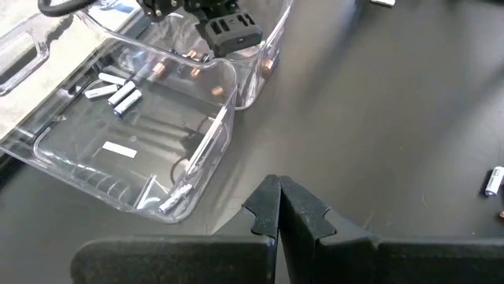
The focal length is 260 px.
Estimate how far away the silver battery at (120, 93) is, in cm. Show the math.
Real size ≈ 4.5 cm
Opposite edges: (109, 104), (133, 82)
Size in the image = √((133 - 109)² + (104 - 82)²) = 33 px
Distance from the camera = focal length × real size / size in the image = 260 × 4.5 / 33 = 35.5 cm
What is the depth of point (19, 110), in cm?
32.2
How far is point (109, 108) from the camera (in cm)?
35.9
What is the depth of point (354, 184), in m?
0.312
